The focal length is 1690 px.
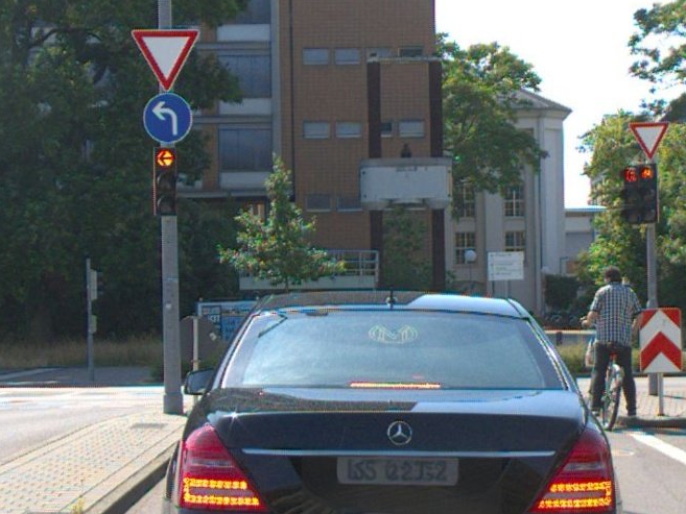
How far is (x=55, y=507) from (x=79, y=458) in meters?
3.53

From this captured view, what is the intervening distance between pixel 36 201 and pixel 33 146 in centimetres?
205

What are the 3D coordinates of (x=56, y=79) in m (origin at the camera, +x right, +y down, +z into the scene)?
(-9.79, -5.79, 58.17)

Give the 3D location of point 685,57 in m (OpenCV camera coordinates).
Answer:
(16.22, -8.99, 79.57)

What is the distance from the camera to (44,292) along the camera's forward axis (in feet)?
211

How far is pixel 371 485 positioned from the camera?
5.97 m

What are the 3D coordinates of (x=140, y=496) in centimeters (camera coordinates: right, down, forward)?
(-152, 171, 1261)

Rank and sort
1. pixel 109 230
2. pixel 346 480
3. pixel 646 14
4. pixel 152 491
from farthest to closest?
pixel 646 14, pixel 109 230, pixel 152 491, pixel 346 480

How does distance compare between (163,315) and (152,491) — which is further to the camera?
(163,315)

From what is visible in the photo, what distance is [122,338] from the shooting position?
7061cm

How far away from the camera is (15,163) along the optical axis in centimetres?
6326

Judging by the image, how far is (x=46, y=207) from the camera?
5855 centimetres

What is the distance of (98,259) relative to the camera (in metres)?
60.4

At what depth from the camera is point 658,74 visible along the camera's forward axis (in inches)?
3083

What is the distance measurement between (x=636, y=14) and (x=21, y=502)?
66870 mm

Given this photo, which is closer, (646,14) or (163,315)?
(163,315)

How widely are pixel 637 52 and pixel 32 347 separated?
30.4 meters

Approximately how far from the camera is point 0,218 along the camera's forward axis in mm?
58835

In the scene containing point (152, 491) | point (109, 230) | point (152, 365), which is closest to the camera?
point (152, 491)

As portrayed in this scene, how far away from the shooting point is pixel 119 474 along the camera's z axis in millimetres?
13525

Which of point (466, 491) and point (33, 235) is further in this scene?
point (33, 235)

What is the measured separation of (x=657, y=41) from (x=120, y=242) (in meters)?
27.6

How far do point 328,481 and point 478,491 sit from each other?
0.54 m
